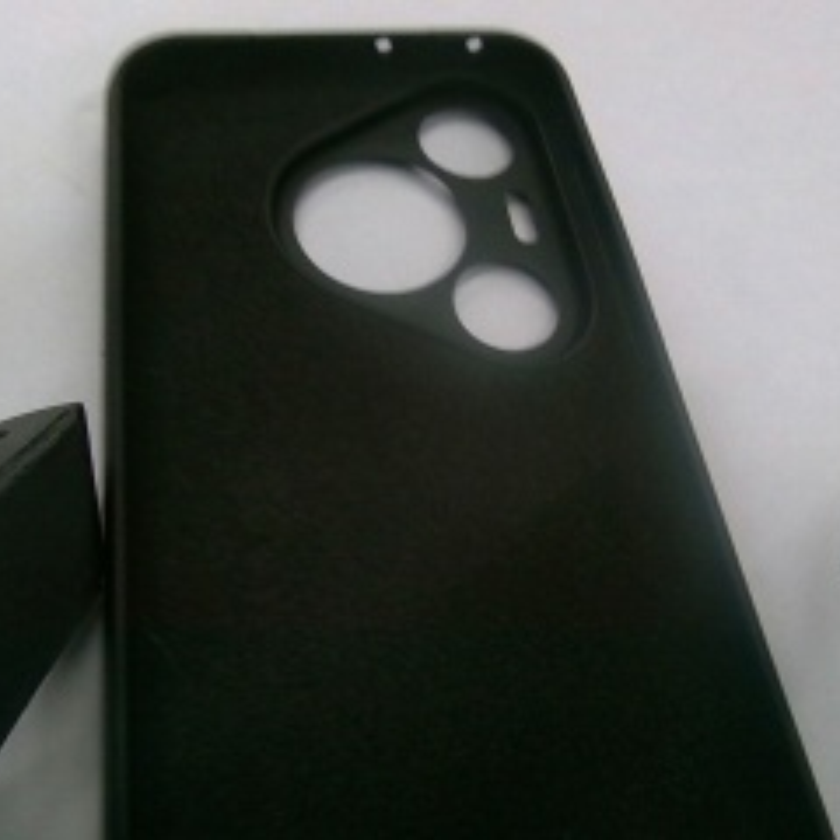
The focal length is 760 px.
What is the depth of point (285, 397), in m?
0.111
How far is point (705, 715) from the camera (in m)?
0.098
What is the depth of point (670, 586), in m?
0.105
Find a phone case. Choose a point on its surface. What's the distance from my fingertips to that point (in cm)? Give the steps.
Where the fingertips would meet: pixel (460, 434), depth ≈ 11.2 cm
Phone case: pixel (435, 638), depth ≈ 9.9 cm
Ahead = object depth - fingertip depth = 9.9 - 11.2 = -1.3 cm
Right of the fingertips ≈ -0.4 cm
Down from the fingertips ≈ 2.6 cm
Total distance = √(ahead² + right² + down²) = √((-1.3)² + (-0.4)² + 2.6²) = 2.9 cm
